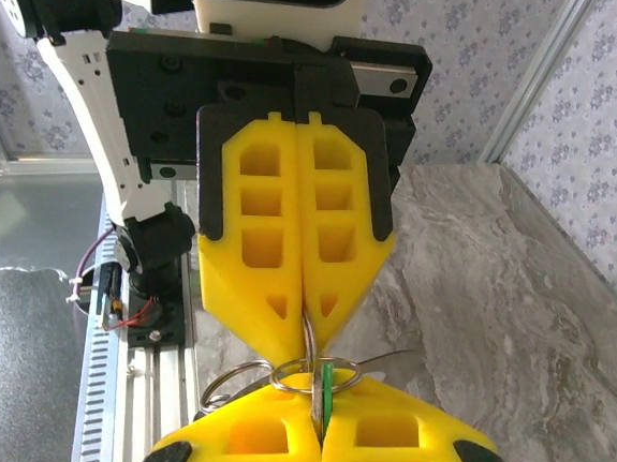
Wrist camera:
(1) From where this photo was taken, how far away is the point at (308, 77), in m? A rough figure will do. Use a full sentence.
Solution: The distance between the lens and the point at (308, 77) is 0.12 m.
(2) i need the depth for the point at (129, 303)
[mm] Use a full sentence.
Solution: The point at (129, 303) has a depth from the camera of 562 mm.
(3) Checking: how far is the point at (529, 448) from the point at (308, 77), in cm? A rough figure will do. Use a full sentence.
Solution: The direct distance between the point at (529, 448) and the point at (308, 77) works out to 57 cm.
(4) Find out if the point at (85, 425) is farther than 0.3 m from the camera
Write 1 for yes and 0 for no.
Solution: 1
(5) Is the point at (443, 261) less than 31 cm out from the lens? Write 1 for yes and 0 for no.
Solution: 0
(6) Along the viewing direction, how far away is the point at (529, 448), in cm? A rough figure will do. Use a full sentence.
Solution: From the lens, the point at (529, 448) is about 51 cm away.
